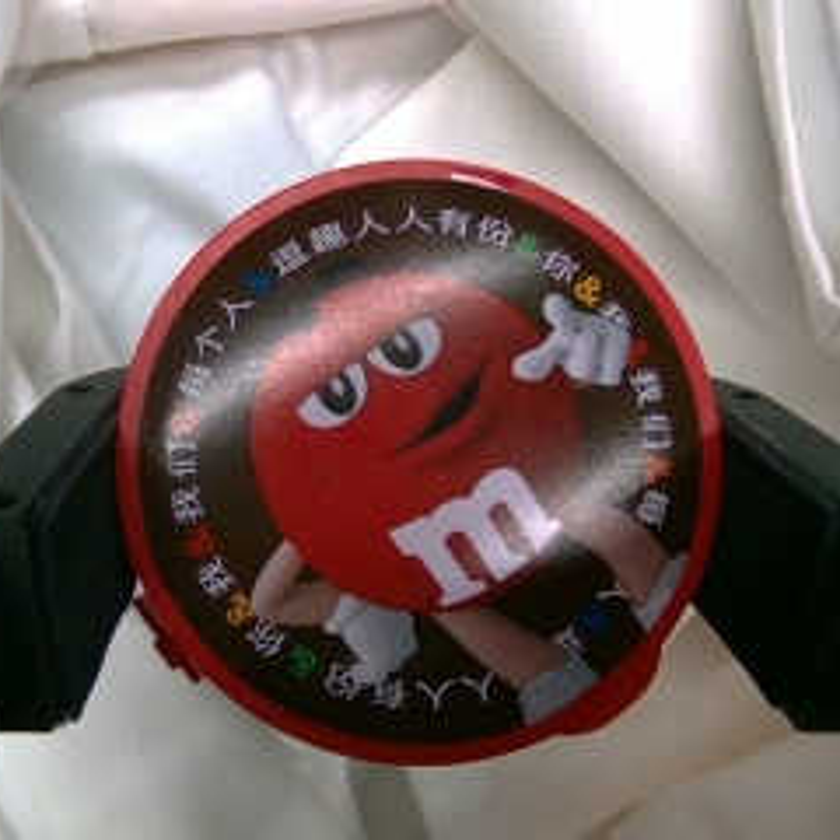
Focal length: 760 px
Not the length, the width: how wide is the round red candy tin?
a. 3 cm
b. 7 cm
b
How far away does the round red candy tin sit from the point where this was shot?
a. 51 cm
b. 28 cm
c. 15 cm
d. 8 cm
d
